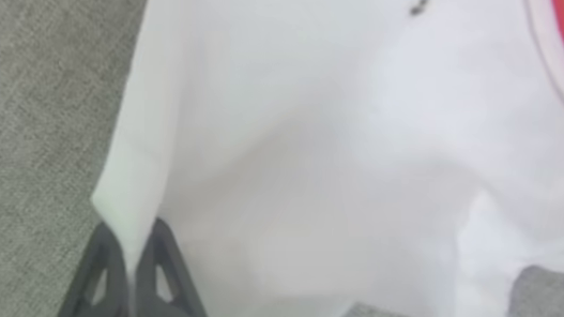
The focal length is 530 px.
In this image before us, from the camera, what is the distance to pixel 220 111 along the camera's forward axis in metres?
0.123

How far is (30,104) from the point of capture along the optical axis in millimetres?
126

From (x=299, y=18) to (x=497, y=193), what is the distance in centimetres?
6.1

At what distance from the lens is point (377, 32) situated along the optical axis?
128mm

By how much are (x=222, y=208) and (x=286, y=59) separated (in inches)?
1.47

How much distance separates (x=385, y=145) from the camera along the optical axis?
0.132m

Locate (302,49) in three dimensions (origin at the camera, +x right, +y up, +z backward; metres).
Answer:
(0.004, 0.025, -0.126)

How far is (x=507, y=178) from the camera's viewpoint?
13.4 centimetres

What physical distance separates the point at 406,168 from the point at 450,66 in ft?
0.081

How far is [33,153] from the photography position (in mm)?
128

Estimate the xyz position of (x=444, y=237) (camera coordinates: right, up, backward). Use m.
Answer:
(0.037, -0.019, -0.133)

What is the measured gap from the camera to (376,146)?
0.132m

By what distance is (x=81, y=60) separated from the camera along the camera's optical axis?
12.7 cm

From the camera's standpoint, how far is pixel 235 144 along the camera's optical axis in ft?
0.411

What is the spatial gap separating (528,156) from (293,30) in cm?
6.1

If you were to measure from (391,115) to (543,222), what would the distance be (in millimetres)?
43

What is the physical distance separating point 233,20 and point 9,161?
0.223 ft

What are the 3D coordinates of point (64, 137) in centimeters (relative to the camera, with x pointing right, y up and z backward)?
(-5.5, 0.6, -12.8)
